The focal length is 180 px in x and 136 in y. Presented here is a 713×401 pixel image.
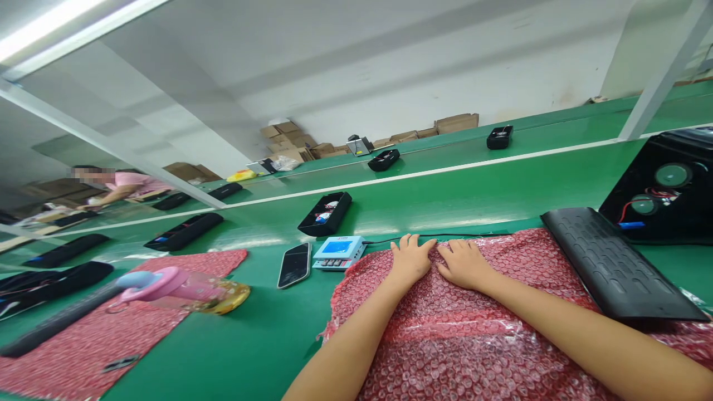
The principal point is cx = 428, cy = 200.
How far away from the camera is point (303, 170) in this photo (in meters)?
1.521

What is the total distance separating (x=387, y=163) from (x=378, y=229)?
58.3 centimetres

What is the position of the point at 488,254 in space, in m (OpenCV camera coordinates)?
(0.123, 0.148, 0.363)

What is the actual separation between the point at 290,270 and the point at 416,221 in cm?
36.3

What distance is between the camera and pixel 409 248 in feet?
1.227

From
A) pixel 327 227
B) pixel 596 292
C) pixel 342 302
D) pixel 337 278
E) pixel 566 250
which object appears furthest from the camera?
pixel 327 227

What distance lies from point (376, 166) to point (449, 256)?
2.599ft

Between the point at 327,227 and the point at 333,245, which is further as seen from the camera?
the point at 327,227

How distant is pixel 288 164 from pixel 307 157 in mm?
1740

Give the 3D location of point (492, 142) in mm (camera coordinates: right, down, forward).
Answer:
(306, -367, 841)

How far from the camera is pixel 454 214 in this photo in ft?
1.664

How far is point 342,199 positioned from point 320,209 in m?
0.086

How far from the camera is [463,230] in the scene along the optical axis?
44.0 cm

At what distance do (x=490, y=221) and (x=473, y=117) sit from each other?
2.973m

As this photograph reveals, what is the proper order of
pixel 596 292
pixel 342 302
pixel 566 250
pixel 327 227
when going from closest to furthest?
pixel 596 292, pixel 566 250, pixel 342 302, pixel 327 227

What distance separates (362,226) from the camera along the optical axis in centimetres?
57.6

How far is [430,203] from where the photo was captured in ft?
1.911

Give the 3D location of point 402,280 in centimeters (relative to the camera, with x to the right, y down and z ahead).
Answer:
(-4.4, 18.4, 30.5)

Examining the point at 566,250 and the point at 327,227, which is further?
the point at 327,227

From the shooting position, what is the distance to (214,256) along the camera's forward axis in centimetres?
62.5

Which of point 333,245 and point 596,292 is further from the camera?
point 333,245

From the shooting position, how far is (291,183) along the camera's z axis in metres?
1.606

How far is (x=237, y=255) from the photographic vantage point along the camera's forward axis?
58.7 cm
